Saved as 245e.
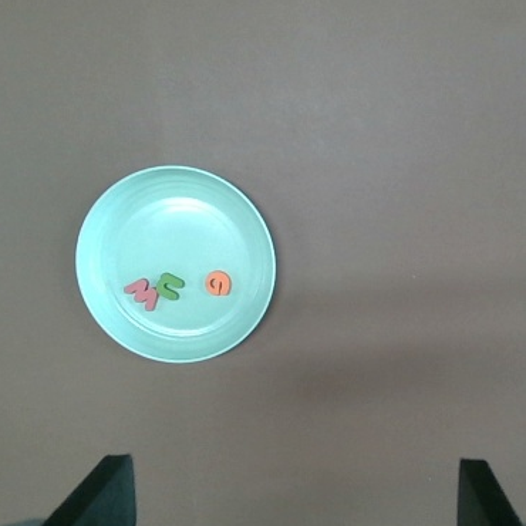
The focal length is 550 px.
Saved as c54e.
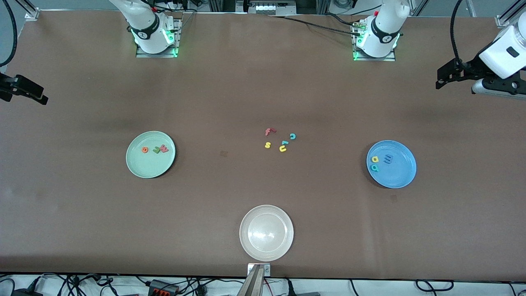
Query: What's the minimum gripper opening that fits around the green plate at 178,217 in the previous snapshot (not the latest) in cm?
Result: 19.8 centimeters
